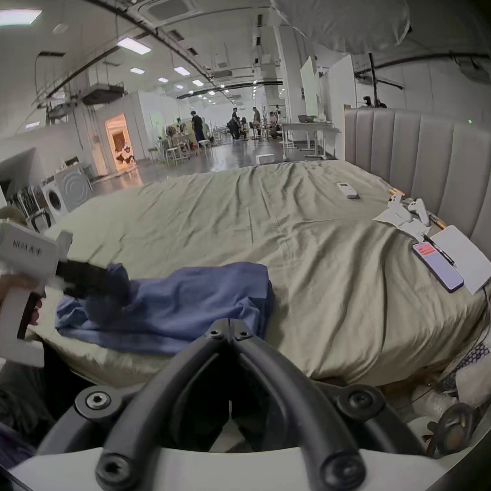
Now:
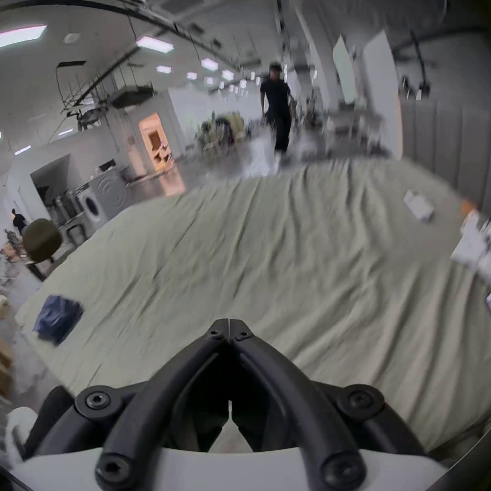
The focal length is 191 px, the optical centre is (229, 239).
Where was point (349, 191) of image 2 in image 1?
[288, 181]
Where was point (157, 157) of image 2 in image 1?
[119, 158]
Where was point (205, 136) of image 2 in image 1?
[169, 140]
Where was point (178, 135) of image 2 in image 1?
[142, 137]
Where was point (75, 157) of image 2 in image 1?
[40, 151]
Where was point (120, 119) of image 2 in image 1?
[87, 117]
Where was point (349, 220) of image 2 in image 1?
[282, 198]
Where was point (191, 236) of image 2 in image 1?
[152, 213]
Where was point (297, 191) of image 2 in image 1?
[243, 182]
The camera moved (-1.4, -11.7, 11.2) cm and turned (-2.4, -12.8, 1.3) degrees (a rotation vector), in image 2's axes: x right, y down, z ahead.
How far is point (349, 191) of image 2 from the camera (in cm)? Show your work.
Match in image 1: (288, 181)
Lens distortion: too large to triangulate
Depth by eye ~ 56.3 cm
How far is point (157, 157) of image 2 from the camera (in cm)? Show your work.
Match in image 1: (119, 158)
Lens distortion: too large to triangulate
Depth by eye ~ 705.9 cm
